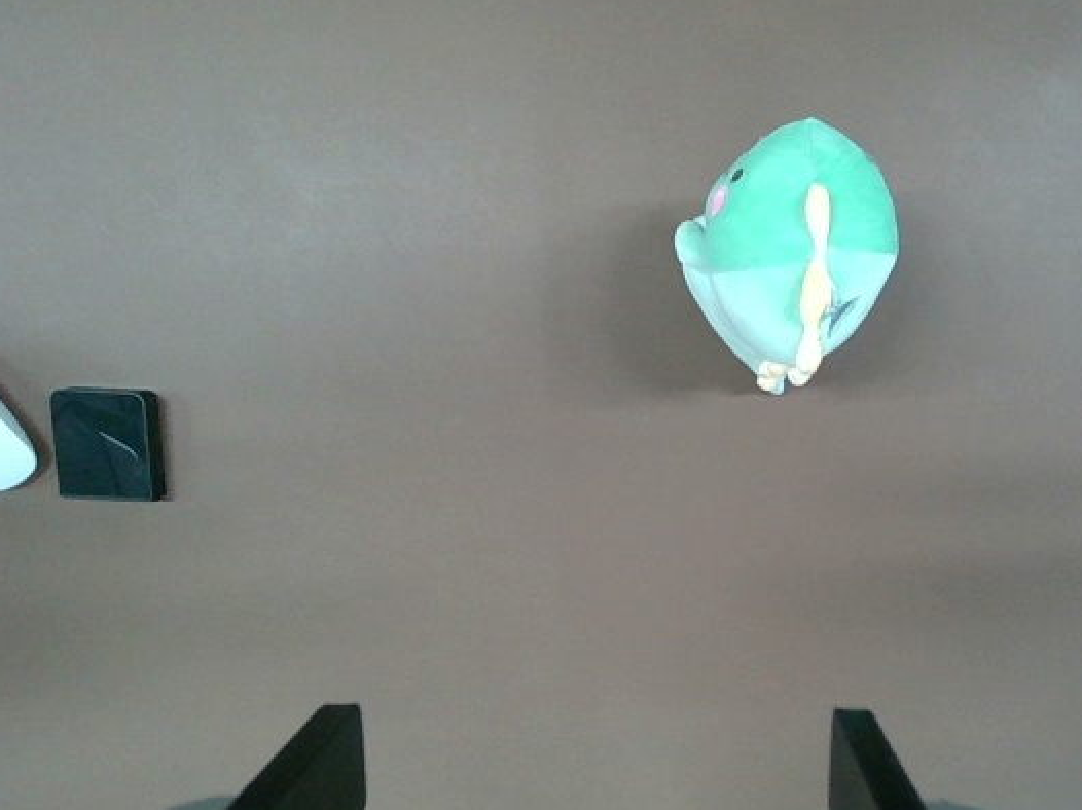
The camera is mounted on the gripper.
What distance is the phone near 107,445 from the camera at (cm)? 58.9 cm.
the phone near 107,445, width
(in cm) 7.6 cm.
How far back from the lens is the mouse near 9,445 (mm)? 590 mm.
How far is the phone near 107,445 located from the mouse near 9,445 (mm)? 75 mm.
